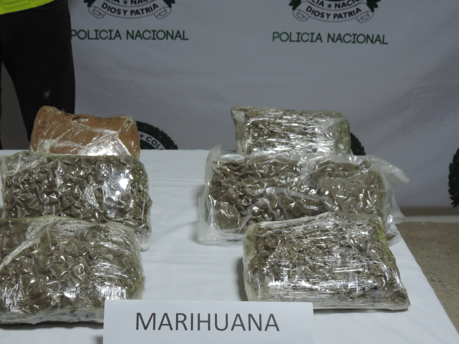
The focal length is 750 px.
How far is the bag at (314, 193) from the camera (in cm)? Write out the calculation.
Endpoints: (199, 201), (402, 214)
Physical size ~ 36.6 cm
Size in pixels = sqrt((402 - 199)**2 + (214 - 201)**2) = 203 px
Distance from the camera = focal length * physical size / size in pixels = 750 * 36.6 / 203 = 135.2 cm
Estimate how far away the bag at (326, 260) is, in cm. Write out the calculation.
Endpoints: (242, 259), (395, 261)
Physical size ~ 24.5 cm
Size in pixels = sqrt((395 - 242)**2 + (261 - 259)**2) = 153 px
Distance from the camera = focal length * physical size / size in pixels = 750 * 24.5 / 153 = 120.1 cm
